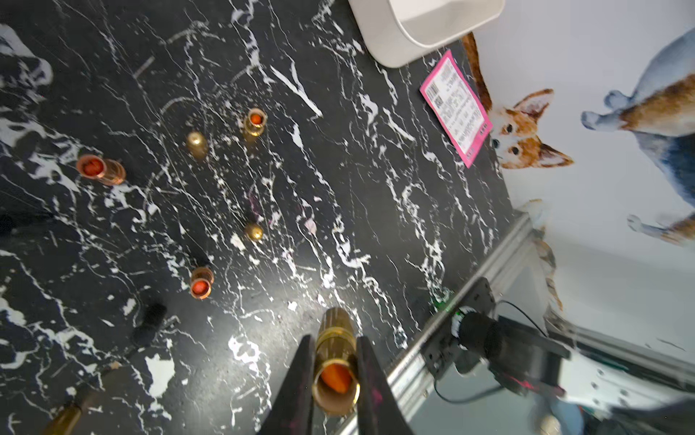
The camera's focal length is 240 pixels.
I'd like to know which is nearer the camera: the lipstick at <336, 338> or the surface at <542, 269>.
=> Closer: the lipstick at <336, 338>
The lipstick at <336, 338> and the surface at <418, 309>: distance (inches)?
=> Around 14.0 in, point to point.
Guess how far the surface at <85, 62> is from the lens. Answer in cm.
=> It's roughly 22.1 cm from the lens.
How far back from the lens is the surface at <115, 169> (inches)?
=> Roughly 7.8 in.
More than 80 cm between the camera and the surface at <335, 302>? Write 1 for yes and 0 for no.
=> 0
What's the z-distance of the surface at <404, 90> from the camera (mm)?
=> Its depth is about 389 mm.
